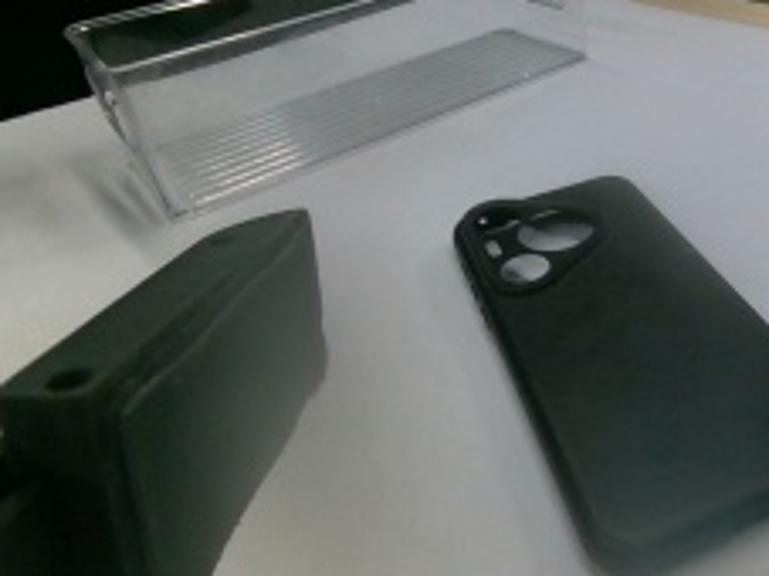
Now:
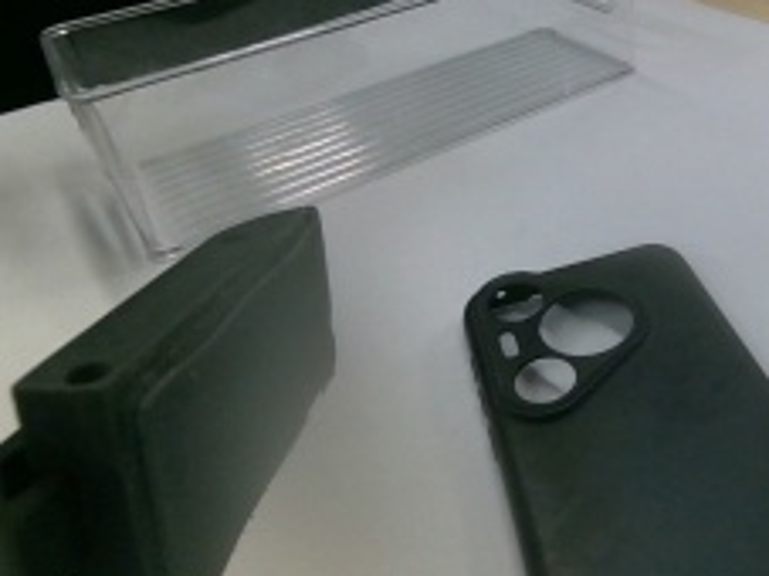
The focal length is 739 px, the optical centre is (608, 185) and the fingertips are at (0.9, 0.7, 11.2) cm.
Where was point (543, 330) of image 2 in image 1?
[521, 237]
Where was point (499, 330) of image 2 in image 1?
[485, 239]
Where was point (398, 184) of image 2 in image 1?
[385, 155]
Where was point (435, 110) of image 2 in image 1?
[414, 92]
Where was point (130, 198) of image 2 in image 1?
[154, 168]
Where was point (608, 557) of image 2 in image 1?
[590, 399]
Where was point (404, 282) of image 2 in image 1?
[399, 221]
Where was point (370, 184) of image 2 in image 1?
[361, 157]
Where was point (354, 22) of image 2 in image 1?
[346, 10]
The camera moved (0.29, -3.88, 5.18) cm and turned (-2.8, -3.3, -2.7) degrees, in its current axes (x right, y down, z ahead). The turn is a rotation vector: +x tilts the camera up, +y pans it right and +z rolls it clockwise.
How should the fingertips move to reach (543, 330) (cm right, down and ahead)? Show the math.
In image 1: (521, 237)
Lens distortion: small
Without the rotation = (521, 237) rotated by (2.8, 3.3, 2.7) degrees = (563, 198)
Parallax in y = 198 - 330 = -132 px
Pixels from centre = 198 - 185 = 13 px
Depth = (focal length * move down - pixels from centre * move ahead) / parallax = (739 * (-3.88) - 13 * 5.18) / (-132) = (-2867.32 - 67.34) / (-132) = -2934.66 / (-132) = 22.2 cm
Right of the camera = (x - centre x) * depth / focal length = (543 - 608) * 22.2 / 739 = -2.0 cm
Down from the camera = (y - centre y) * depth / focal length = (330 - 185) * 22.2 / 739 = 4.4 cm
Offset = (right, down, depth) - fingertips = (-2.0, 4.4, 22.2) - (0.9, 0.7, 11.2) = (-2.9, 3.7, 11.0) cm
Would the fingertips close on that exact spot? no
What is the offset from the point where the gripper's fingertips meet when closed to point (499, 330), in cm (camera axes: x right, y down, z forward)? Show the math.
In image 1: (485, 239)
Lens distortion: small
Without the rotation = (485, 239) rotated by (2.8, 3.3, 2.7) degrees = (527, 198)
Parallax in y = 198 - 330 = -132 px
Pixels from centre = 198 - 185 = 13 px
Depth = (focal length * move down - pixels from centre * move ahead) / parallax = (739 * (-3.88) - 13 * 5.18) / (-132) = (-2867.32 - 67.34) / (-132) = -2934.66 / (-132) = 22.2 cm
Right of the camera = (x - centre x) * depth / focal length = (499 - 608) * 22.2 / 739 = -3.3 cm
Down from the camera = (y - centre y) * depth / focal length = (330 - 185) * 22.2 / 739 = 4.4 cm
Offset = (right, down, depth) - fingertips = (-3.3, 4.4, 22.2) - (0.9, 0.7, 11.2) = (-4.2, 3.7, 11.0) cm
Would the fingertips close on that exact spot? no
